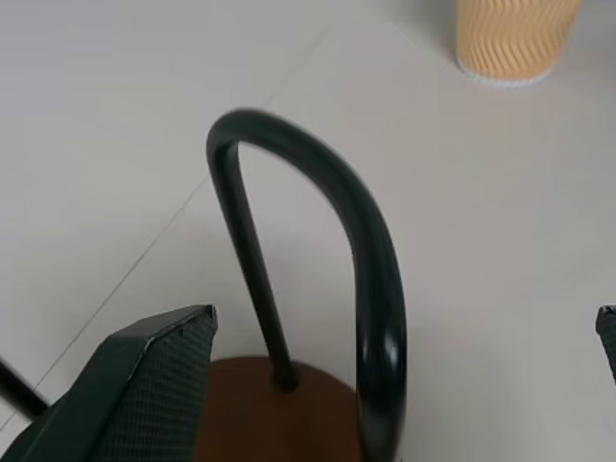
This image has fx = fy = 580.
Estimate depth: point (x=488, y=7). In metres, please. -> 0.274
how far point (x=256, y=122) from point (x=488, y=7)
In metres, please. -> 0.214
How far from point (x=363, y=205) is point (x=459, y=89) in metres? -> 0.248
For this image, determine the depth of point (x=512, y=51). In metres, please. -> 0.289
How far is point (x=286, y=89) beyond point (x=256, y=122) as seen from the camera in metres? -> 0.223
Report the point-to-point distance between point (x=134, y=247) and point (x=286, y=89). In metres, please. -> 0.125
